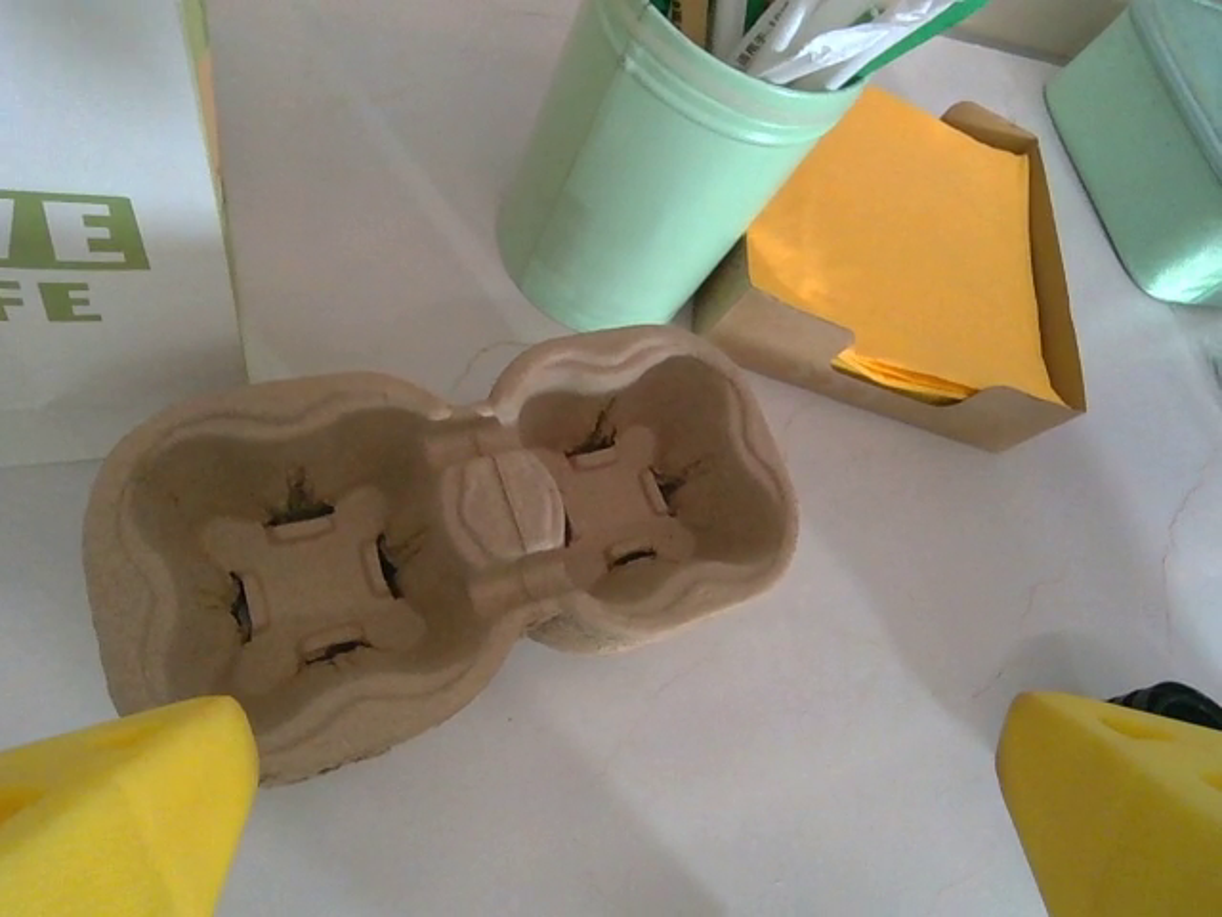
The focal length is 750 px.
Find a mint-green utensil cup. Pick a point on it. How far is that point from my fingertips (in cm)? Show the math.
Where the fingertips would meet: at (624, 736), depth ≈ 9.4 cm
Mint-green utensil cup: at (659, 182), depth ≈ 27.4 cm
Forward = object depth - fingertip depth = 27.4 - 9.4 = 18.0 cm
Right of the fingertips ≈ 1.6 cm
Down from the fingertips ≈ -13.5 cm
Distance = sqrt(forward^2 + right^2 + down^2) = sqrt(18.0^2 + 1.6^2 + (-13.5)^2) = 22.6 cm
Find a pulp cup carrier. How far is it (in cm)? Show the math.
Pixel: (440, 545)
Edges: (97, 631), (773, 448)
Size in pixels = sqrt((773 - 97)^2 + (631 - 448)^2) = 700 px
Physical size ≈ 20.9 cm
Distance from the camera = focal length * physical size / size in pixels = 750 * 20.9 / 700 = 22.4 cm
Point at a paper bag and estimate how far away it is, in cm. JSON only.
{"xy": [105, 230], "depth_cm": 16.7}
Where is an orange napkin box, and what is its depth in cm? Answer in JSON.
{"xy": [917, 249], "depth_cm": 41.8}
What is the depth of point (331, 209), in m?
0.337
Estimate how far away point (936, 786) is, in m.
0.340
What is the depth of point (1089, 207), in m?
0.583
